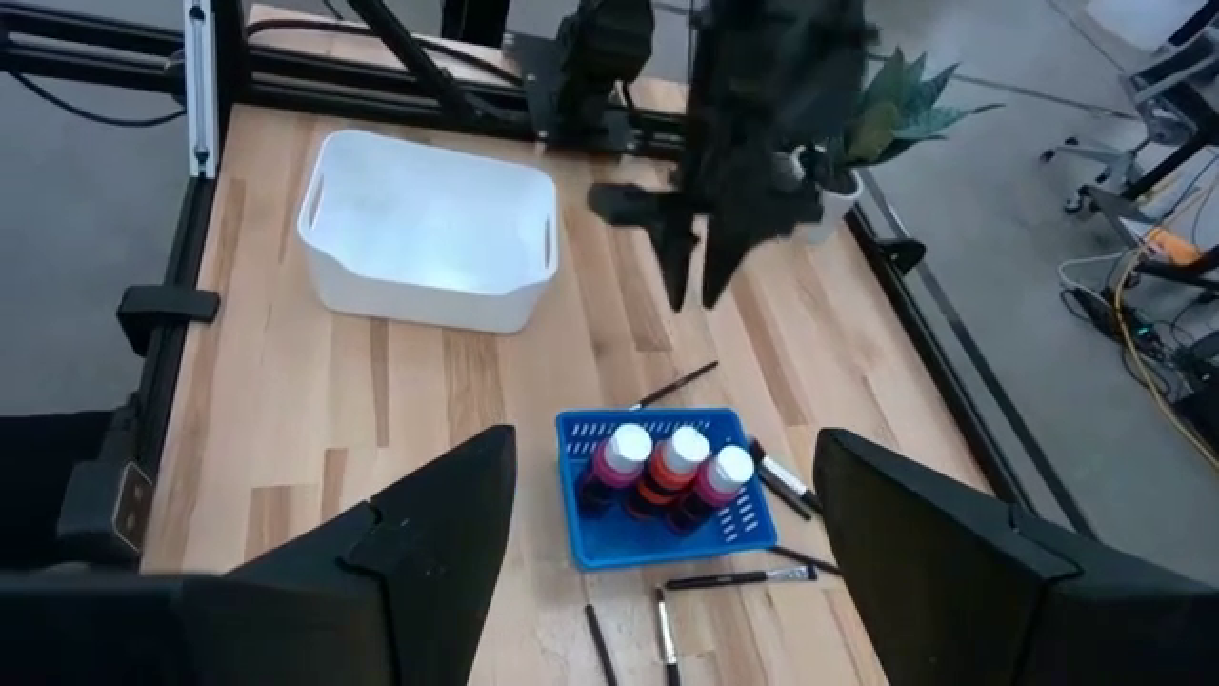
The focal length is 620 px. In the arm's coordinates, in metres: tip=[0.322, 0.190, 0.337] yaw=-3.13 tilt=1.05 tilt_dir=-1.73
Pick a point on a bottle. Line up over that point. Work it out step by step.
Bottle: pixel (619, 456)
Spot straight below the gripper: below the picture
Gap right in the picture ≈ 0.070 m
Gap up in the picture ≈ 0.140 m
Picture right, in the arm's axes = (cos(yaw), sin(yaw)) = (cos(-3.13), sin(-3.13)) = (-1.000, -0.012)
Picture up, in the arm's axes = (-sin(yaw), cos(yaw)) = (0.012, -1.000)
Move = gap right × picture right + gap up × picture up = 0.070 × (-1.000, -0.012) + 0.140 × (0.012, -1.000) = (-0.068, -0.141) m
Goal = tip + move = (0.322, 0.190) + (-0.068, -0.141) = (0.254, 0.049) m
Distance to move = √((-0.068)² + (-0.141)²) = 0.157 m
Lined up to begin with (within 0.02 m)? 0.157 ≥ 0.02, so no
